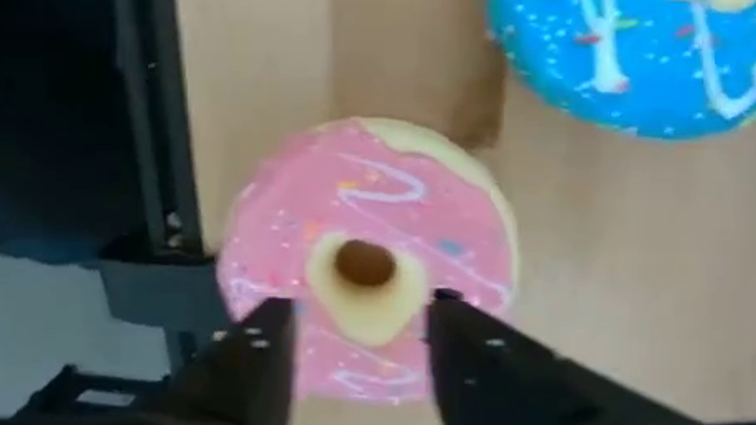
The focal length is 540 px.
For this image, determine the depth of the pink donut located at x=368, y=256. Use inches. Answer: 6.0
